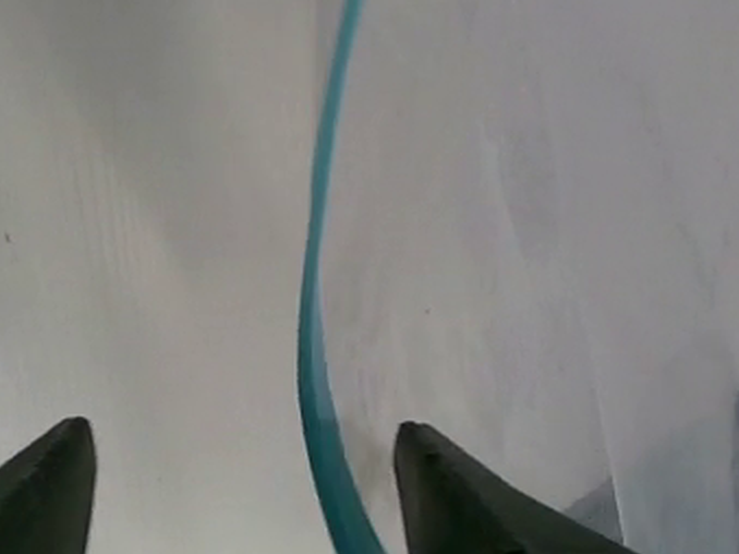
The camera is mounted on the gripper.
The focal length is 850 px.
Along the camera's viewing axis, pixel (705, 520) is 608 millimetres out.
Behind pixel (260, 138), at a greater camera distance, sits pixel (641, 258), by 191 millimetres.
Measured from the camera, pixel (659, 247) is 467 millimetres away.
